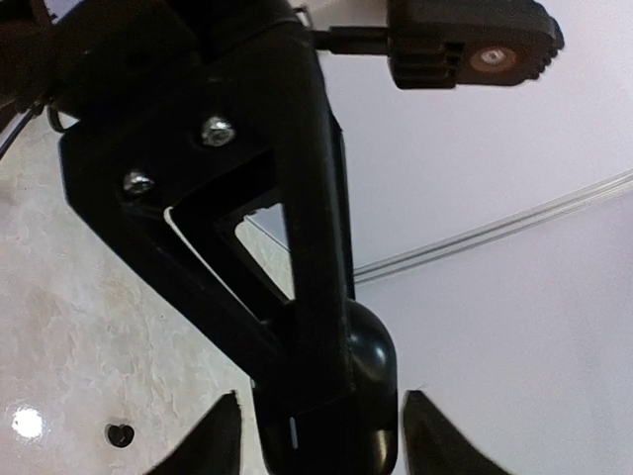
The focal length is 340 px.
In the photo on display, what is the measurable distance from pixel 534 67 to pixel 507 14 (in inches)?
0.97

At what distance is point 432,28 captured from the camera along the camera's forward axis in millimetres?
74

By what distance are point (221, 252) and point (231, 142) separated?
0.05 metres

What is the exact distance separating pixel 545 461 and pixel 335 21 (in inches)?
27.47

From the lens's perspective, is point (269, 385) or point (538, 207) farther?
point (538, 207)

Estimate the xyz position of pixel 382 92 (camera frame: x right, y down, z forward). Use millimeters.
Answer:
(88, -197, 430)

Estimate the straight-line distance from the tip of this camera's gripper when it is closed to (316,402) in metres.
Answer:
0.03

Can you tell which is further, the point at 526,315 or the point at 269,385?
the point at 526,315

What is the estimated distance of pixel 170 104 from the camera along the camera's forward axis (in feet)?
0.18

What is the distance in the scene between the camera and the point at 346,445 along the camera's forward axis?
0.08m

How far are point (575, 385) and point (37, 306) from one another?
785mm

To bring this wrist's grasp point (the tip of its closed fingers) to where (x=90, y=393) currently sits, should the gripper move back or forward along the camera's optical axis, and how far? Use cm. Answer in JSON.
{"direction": "forward", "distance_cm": 14.0}

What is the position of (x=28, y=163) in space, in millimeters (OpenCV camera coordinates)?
(-282, -70, 238)

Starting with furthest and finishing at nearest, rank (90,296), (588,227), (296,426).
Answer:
1. (588,227)
2. (90,296)
3. (296,426)

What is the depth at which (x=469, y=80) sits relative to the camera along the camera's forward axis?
3.82 inches

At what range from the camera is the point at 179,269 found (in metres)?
0.07

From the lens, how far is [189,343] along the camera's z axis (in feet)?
1.19

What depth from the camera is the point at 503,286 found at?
0.63m

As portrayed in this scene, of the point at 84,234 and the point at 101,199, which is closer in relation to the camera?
the point at 101,199

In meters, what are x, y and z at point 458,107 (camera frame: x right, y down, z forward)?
(0.207, -0.190, 0.445)

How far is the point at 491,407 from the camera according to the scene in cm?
52.5

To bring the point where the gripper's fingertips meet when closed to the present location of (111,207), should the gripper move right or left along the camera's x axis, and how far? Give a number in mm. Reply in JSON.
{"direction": "left", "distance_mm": 44}

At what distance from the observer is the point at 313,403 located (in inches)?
2.78

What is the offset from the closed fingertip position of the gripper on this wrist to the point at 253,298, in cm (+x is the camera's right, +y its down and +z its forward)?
(-2.2, -3.3, 1.4)

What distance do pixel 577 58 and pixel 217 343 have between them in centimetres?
57.0

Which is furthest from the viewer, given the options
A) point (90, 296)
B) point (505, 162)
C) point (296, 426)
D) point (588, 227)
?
point (588, 227)

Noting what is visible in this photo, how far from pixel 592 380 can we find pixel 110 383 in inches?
29.05
